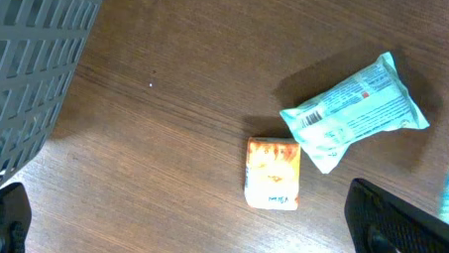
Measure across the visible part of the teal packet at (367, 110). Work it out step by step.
True span ≈ 11.6 cm
Opposite edges: (301, 147), (406, 89)
Span in pixels = sqrt((406 - 301)^2 + (147 - 89)^2) = 120 px
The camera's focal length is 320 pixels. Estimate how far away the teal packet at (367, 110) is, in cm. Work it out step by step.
Depth = focal length * true span / span in pixels = 320 * 11.6 / 120 = 30.9 cm
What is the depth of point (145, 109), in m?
0.376
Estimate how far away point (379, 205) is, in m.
0.079
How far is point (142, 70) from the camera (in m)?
0.372
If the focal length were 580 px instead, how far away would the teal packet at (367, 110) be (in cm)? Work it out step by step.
Depth = focal length * true span / span in pixels = 580 * 11.6 / 120 = 56.1 cm
